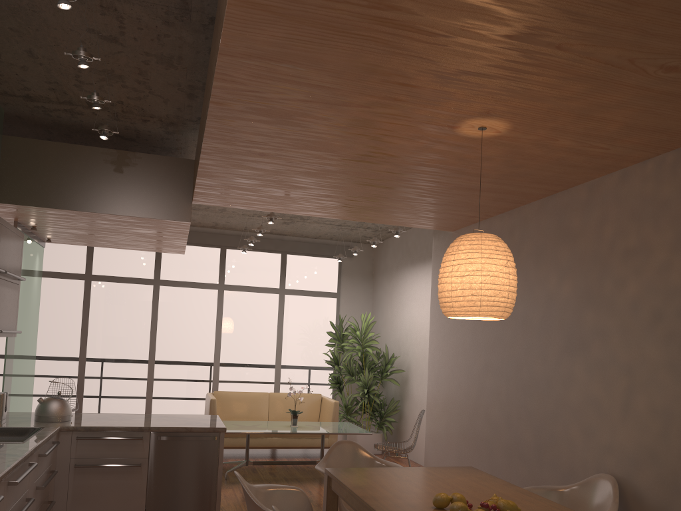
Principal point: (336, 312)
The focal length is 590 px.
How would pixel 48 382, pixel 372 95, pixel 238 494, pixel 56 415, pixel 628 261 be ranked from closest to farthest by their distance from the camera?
pixel 372 95, pixel 628 261, pixel 56 415, pixel 238 494, pixel 48 382

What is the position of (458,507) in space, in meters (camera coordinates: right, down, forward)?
(0.56, 0.90, 2.71)

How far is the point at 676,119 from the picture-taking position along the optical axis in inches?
116

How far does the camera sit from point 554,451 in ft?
13.9

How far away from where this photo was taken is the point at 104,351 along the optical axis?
9.15 metres

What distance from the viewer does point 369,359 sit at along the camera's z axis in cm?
923

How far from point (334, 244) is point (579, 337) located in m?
6.59

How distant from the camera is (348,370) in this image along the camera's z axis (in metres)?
8.75

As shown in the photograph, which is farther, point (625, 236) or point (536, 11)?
point (625, 236)

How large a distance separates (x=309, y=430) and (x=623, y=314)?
410cm

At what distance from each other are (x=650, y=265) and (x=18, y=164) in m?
4.84

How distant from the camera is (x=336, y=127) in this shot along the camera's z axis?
3269 millimetres

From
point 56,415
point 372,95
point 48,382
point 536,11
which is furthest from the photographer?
point 48,382

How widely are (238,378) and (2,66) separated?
6330 mm

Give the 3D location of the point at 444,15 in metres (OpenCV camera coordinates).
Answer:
(0.39, -1.07, 2.12)

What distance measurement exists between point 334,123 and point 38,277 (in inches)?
194

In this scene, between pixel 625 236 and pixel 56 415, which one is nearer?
pixel 625 236

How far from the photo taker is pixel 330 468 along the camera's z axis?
3669 mm

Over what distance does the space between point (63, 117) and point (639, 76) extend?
442 cm

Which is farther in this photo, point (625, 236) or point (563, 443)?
point (563, 443)

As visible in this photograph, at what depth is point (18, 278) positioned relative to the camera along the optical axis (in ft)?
13.1

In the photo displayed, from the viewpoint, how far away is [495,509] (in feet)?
8.88

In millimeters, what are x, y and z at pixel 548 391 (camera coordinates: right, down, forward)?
(1567, 582, 4325)
